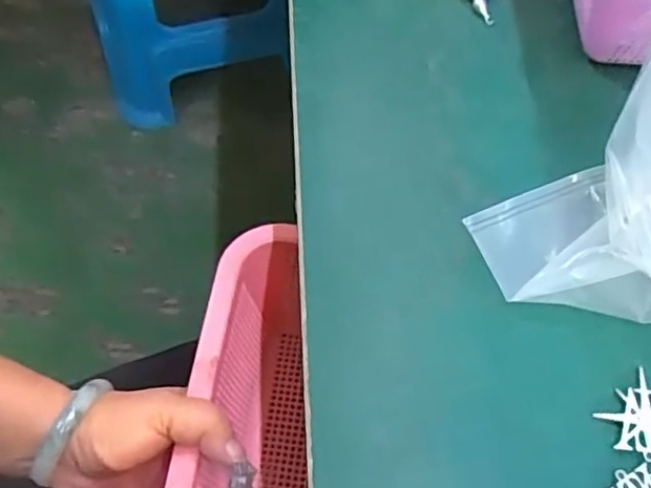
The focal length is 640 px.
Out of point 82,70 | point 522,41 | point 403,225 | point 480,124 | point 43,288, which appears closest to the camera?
point 403,225

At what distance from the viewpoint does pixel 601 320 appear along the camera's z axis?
28.7 cm

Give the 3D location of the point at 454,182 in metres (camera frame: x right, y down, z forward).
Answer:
(0.066, -0.031, 0.322)

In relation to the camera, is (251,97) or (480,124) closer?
(480,124)

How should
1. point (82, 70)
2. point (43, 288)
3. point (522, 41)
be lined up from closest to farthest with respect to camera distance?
point (522, 41), point (43, 288), point (82, 70)

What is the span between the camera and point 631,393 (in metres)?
0.271

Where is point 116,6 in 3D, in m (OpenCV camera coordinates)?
(-0.346, -0.393, 1.111)

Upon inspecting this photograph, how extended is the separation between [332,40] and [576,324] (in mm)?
207

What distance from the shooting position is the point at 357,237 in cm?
30.8

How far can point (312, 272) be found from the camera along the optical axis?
301 millimetres

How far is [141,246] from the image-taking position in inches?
44.19

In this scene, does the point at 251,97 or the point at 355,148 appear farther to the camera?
the point at 251,97

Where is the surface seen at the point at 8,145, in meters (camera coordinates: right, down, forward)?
(-0.561, -0.174, 1.185)

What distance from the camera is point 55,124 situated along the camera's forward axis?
1.209 m

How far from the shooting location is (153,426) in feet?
1.040

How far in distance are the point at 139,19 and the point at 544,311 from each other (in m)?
1.003

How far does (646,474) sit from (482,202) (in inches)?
5.61

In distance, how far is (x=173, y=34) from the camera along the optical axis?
110.5 cm

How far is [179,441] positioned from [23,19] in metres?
1.244

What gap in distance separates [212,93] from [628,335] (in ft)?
3.313

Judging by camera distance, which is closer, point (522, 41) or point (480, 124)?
point (480, 124)

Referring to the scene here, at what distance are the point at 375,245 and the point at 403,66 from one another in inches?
4.56

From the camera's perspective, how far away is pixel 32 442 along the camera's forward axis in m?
0.312
